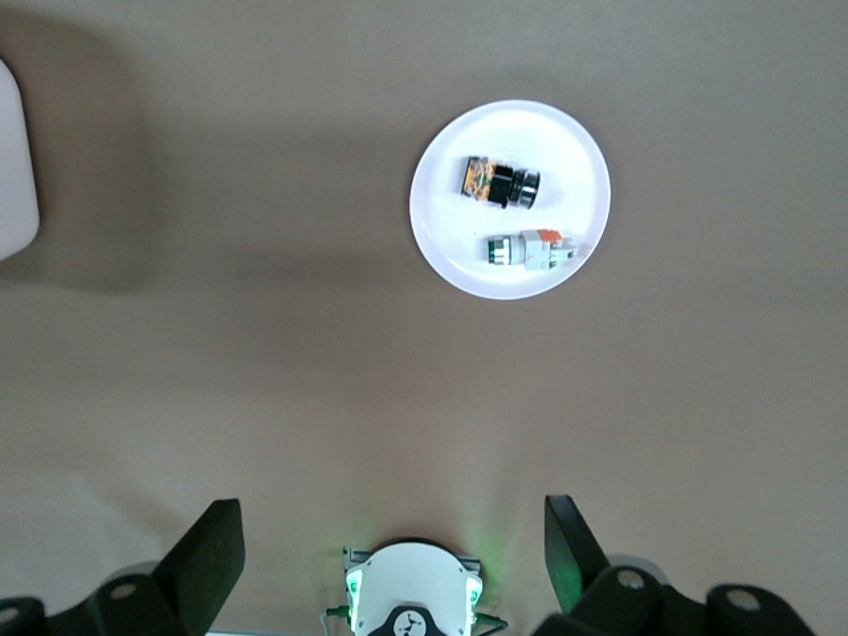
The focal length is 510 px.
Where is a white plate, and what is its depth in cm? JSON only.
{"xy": [531, 135], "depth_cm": 45.4}
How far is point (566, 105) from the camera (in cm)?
45.0
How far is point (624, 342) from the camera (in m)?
0.55
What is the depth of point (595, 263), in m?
0.51
